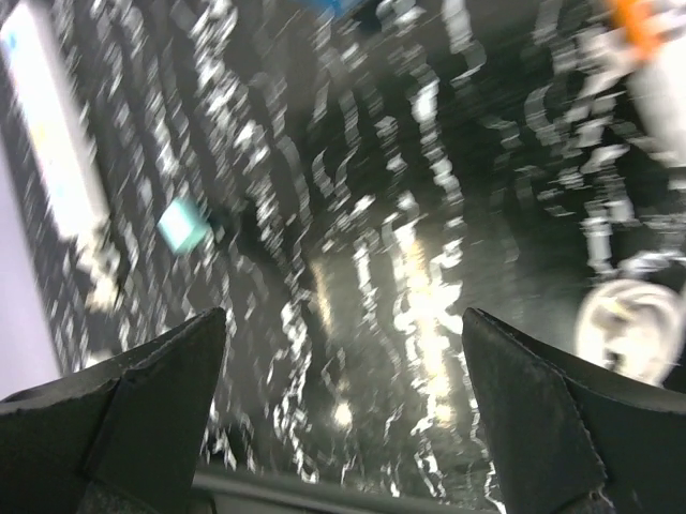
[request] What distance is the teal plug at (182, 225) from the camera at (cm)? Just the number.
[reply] 46.3
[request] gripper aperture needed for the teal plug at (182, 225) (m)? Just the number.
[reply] 0.051
